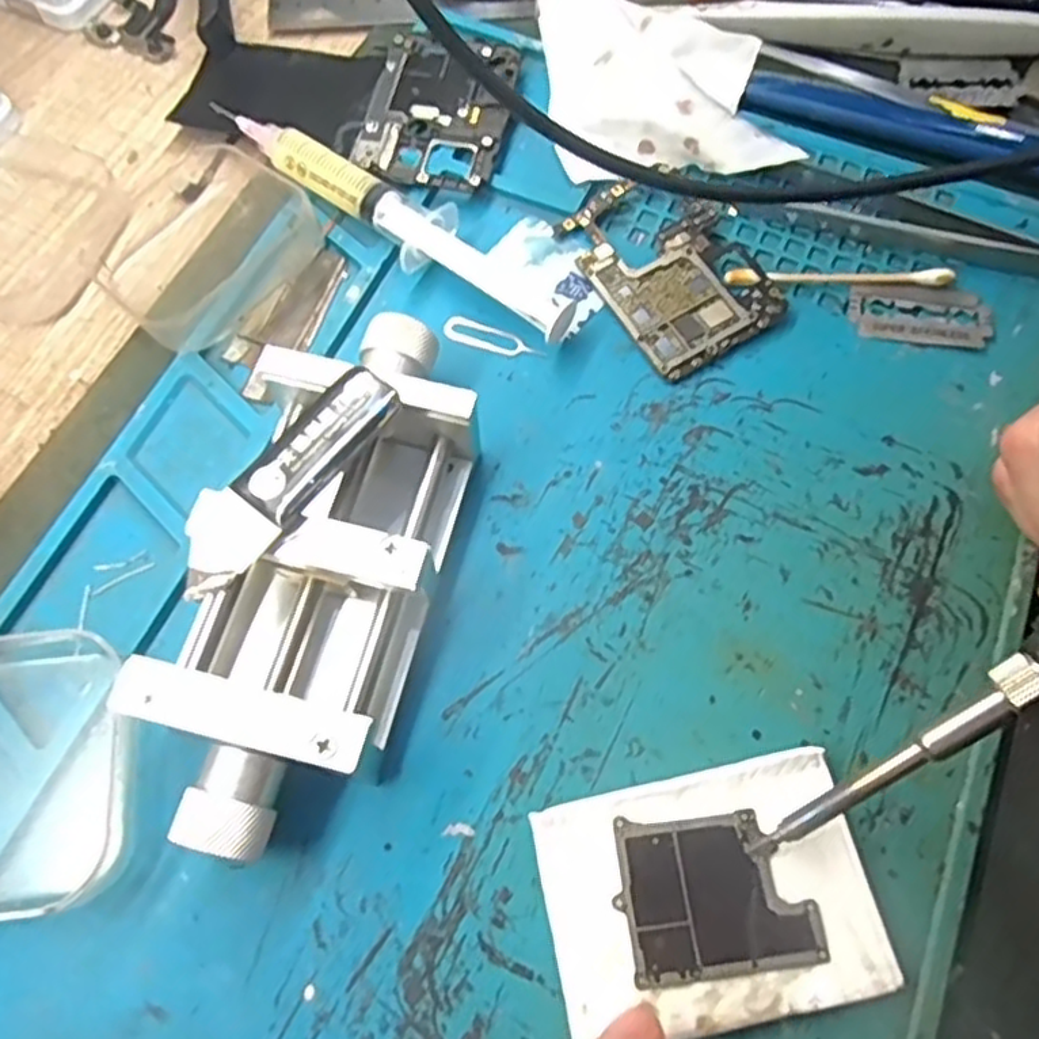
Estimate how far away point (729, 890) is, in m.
0.18
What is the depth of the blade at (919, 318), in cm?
24.6
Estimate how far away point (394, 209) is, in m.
0.24
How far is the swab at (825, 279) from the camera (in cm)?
25.1
